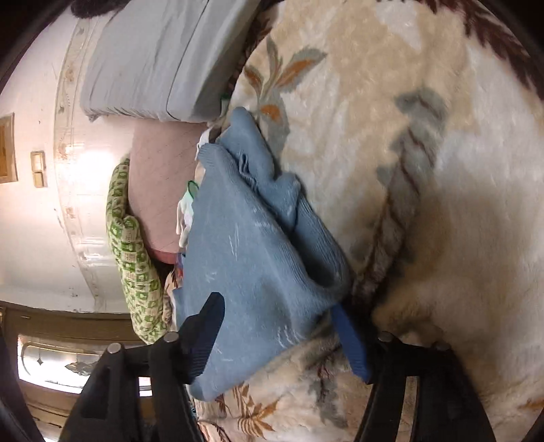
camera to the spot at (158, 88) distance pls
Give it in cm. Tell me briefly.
Looking through the camera, the spot at (158, 88) is about 18.9 centimeters away.
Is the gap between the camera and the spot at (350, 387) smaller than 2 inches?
No
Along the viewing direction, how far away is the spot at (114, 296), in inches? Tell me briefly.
The spot at (114, 296) sits 42.2 inches from the camera.
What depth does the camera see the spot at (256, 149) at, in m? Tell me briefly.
In this image, the depth of the spot at (256, 149) is roughly 0.168 meters.
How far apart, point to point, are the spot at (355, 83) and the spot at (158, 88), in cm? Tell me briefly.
The real-world distance between the spot at (355, 83) and the spot at (158, 88) is approximately 24.8 centimeters.
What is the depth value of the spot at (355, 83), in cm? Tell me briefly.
The spot at (355, 83) lies at roughly 9.0 centimeters from the camera.
